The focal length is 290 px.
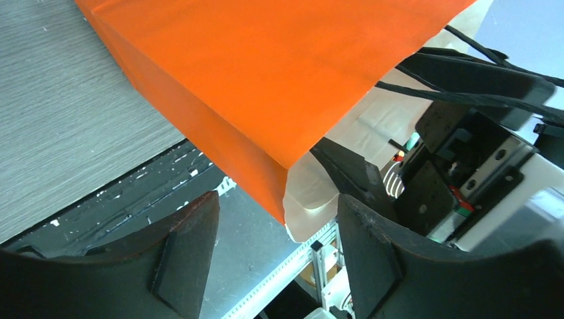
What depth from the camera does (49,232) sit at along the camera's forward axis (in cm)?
33.8

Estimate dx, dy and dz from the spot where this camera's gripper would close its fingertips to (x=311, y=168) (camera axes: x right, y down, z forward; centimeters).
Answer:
(2.8, -1.2, 10.2)

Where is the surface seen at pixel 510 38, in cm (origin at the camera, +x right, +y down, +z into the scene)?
(45.3, -24.3, 56.3)

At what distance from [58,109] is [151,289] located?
1.015 feet

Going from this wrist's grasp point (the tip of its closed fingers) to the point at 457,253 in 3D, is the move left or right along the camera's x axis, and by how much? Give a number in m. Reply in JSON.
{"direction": "right", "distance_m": 0.046}

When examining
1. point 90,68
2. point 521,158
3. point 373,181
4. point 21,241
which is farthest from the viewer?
point 21,241

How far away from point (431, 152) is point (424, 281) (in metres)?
0.151

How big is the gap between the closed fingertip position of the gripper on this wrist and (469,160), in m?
0.118

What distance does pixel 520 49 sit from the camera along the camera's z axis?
0.560 m

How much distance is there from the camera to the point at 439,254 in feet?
0.217

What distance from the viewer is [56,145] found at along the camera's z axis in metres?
0.306

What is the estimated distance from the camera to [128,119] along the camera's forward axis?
0.344 metres

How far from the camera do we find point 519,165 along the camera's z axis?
0.138 metres

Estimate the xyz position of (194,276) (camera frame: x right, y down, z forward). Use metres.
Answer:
(-0.032, 0.043, 0.106)

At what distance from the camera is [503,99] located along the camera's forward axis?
13.0cm

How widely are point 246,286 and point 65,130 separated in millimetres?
528

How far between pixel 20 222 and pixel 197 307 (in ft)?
1.071

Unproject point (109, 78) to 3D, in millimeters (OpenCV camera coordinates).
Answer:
(-189, -91, 312)

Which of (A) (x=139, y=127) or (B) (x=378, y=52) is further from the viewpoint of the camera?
(A) (x=139, y=127)

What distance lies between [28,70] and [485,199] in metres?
0.376

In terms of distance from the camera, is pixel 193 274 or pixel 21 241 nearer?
pixel 193 274

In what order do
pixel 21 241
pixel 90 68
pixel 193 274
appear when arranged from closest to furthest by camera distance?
pixel 193 274, pixel 90 68, pixel 21 241

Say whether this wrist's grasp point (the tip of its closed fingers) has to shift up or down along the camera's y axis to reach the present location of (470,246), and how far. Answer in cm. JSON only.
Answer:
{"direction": "down", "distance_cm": 2.7}

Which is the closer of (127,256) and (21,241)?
(127,256)

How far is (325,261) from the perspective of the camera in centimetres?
94.8

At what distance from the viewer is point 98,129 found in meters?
0.327

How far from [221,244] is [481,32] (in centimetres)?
68.8
